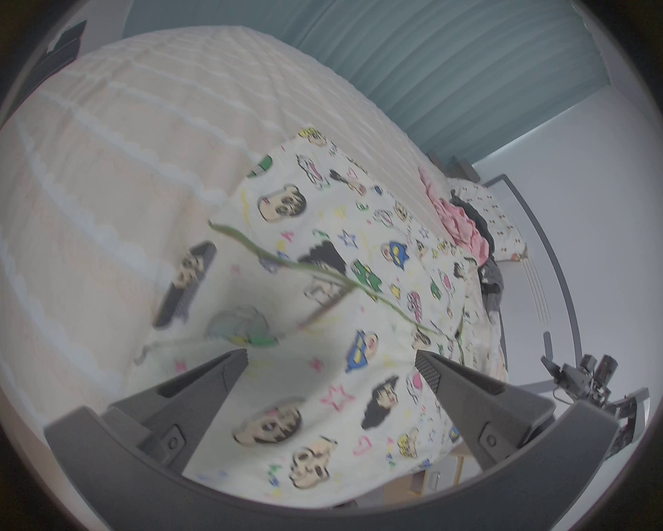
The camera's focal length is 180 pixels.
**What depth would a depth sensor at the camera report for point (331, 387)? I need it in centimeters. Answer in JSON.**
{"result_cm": 12.9}

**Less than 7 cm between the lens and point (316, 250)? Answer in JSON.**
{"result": false}

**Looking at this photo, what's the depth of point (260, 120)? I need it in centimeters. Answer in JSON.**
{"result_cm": 19.6}

